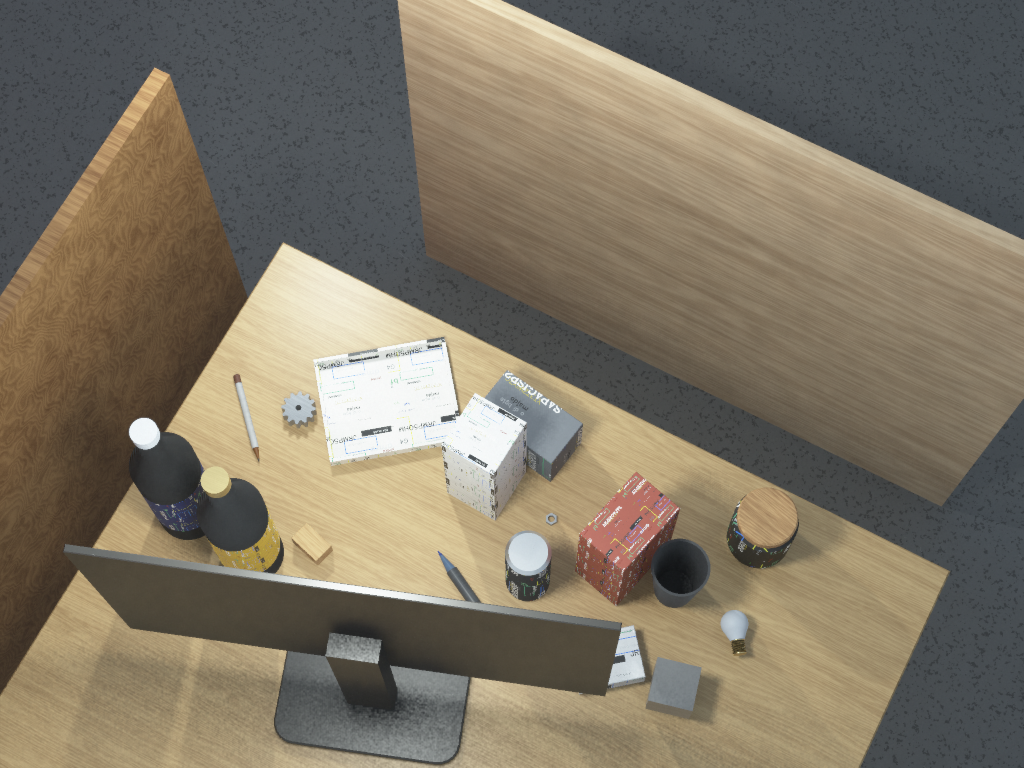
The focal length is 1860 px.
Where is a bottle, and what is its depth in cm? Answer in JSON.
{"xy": [167, 477], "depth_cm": 206.3}
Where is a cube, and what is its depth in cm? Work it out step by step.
Position in the image: (673, 688)
Edge pixels: (668, 713), (679, 662)
Apparent size = sqrt((679 - 668)^2 + (713 - 662)^2) = 52 px
True size: about 6.0 cm
Depth = focal length * true size / apparent size = 1860 * 6.0 / 52 = 214.6 cm
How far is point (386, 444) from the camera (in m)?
2.296
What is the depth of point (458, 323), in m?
3.124
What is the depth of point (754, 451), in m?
3.045
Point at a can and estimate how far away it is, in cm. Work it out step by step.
Position in the image: (528, 565)
Edge pixels: (505, 565), (550, 565)
Apparent size = 550 - 505 = 45 px
True size: about 5.1 cm
Depth = focal length * true size / apparent size = 1860 * 5.1 / 45 = 210.8 cm
